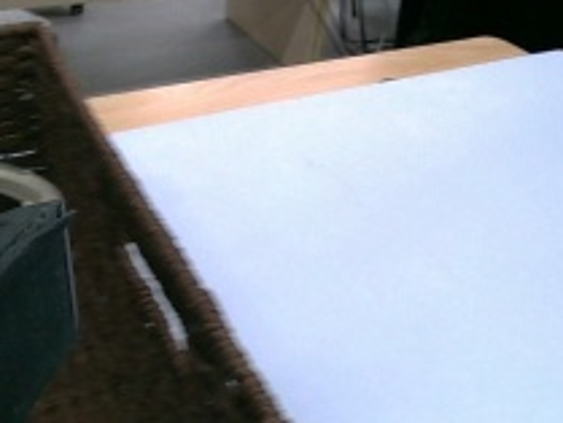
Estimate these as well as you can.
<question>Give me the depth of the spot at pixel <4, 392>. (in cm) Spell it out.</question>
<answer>Eight centimetres</answer>
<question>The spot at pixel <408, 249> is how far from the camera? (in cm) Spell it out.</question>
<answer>Forty centimetres</answer>
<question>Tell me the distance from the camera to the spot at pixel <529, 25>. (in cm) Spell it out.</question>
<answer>One hundred thirty-seven centimetres</answer>
